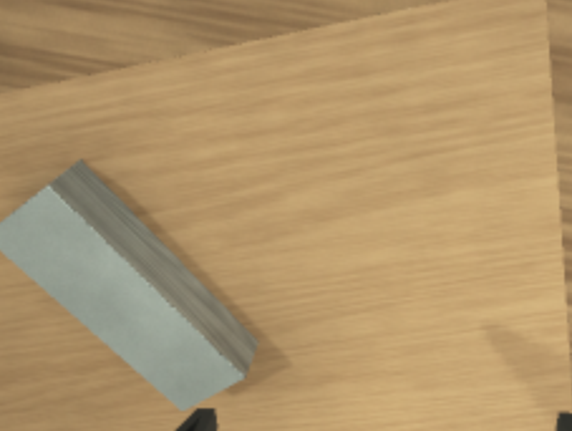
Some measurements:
### How far away from the viewer does the block seen at <127, 288> sit?
[1] 9 centimetres [2] 37 centimetres [3] 15 centimetres [4] 24 centimetres
[4]

### Need depth of point <26, 170> from the camera.
[1] 8 centimetres [2] 14 centimetres [3] 25 centimetres
[3]

### Depth to point <230, 104>, please.
[1] 22 centimetres [2] 72 centimetres [3] 40 centimetres
[1]

### How far off is point <379, 8> from whoever took this picture?
[1] 12 centimetres [2] 20 centimetres
[2]

### Judge whether point <152, 16> lies more than 50 centimetres away from the camera.
[1] Yes [2] No
[2]

### Give me the depth of point <134, 250>.
[1] 12 centimetres [2] 24 centimetres
[2]

